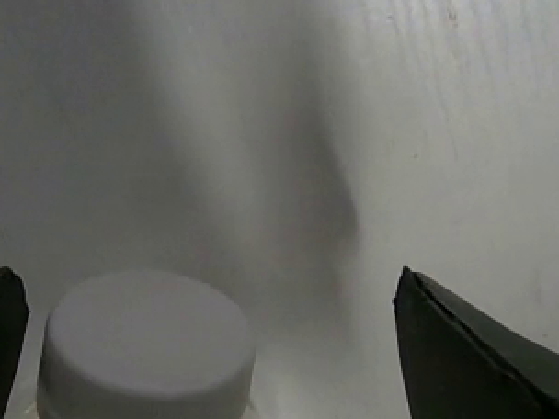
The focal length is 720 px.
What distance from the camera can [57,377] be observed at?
14.2 centimetres

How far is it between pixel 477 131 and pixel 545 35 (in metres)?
0.023

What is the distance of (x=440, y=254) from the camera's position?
0.568 feet

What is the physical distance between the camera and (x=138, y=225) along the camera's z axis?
0.161 metres

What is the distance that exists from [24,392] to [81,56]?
3.59 inches

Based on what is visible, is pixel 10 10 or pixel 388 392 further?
pixel 388 392

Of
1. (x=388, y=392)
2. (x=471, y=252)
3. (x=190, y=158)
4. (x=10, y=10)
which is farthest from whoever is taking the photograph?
(x=388, y=392)

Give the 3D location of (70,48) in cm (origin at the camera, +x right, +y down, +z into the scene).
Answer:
(-4.1, -3.2, 13.9)

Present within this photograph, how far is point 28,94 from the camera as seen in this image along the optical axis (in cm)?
14.3

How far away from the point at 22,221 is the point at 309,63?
0.072 meters

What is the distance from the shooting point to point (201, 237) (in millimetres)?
164

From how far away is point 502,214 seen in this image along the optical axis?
0.555 ft

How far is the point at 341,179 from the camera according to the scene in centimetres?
16.0

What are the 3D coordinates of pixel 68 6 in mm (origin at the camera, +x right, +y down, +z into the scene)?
(-40, -39, 135)

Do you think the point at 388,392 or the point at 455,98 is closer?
the point at 455,98

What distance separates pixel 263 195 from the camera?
0.526 ft

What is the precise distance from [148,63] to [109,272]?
52mm

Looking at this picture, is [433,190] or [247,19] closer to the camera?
[247,19]

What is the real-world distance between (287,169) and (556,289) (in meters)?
0.077

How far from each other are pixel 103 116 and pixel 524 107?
0.292 feet

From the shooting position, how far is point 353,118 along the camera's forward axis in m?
0.153

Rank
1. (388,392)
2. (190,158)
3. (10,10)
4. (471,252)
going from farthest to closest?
(388,392) > (471,252) > (190,158) > (10,10)

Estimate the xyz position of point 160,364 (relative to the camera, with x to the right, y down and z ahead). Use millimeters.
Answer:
(-24, 32, 146)
